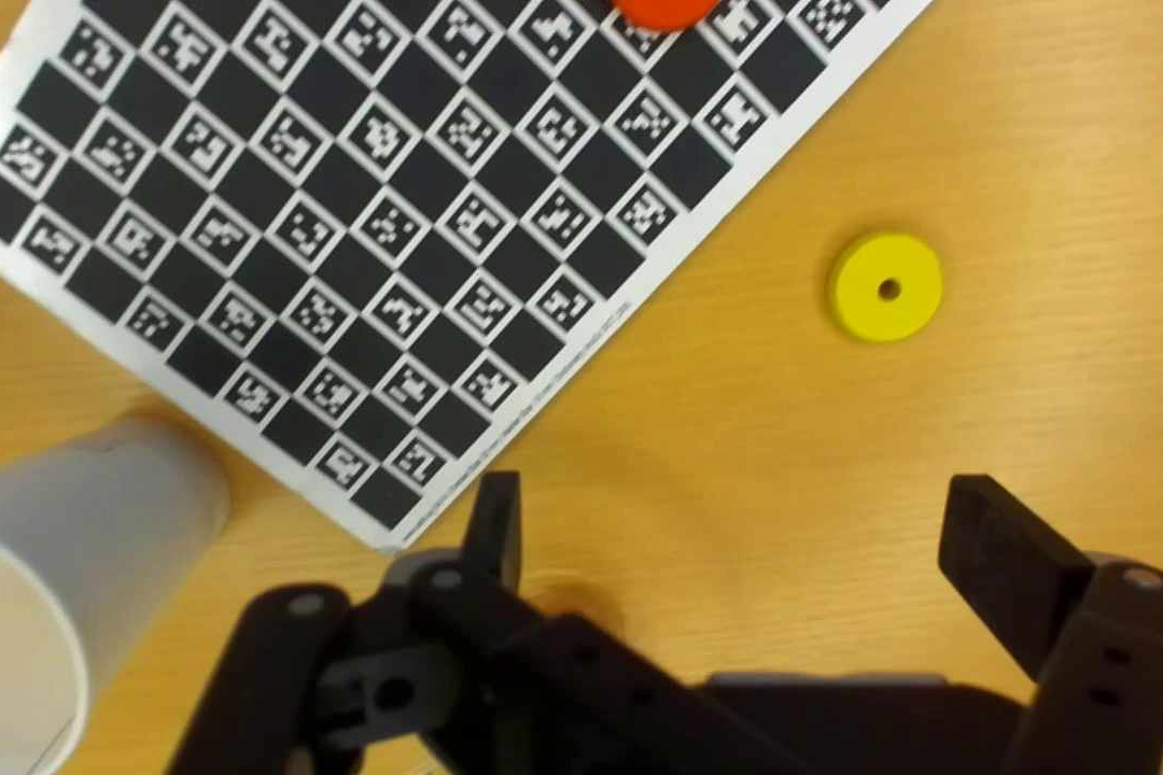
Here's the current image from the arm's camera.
(1) The round yellow block at (886, 272) width (mm)? Answer in a sentence.
Solution: The physical width of the round yellow block at (886, 272) comes out to 37 mm.
(2) If I drew a straight line from the checkered board at (346, 206) to the round yellow block at (886, 272), how long would it be (mm)? Answer in a sentence.
Solution: The distance from the checkered board at (346, 206) to the round yellow block at (886, 272) is 179 mm.
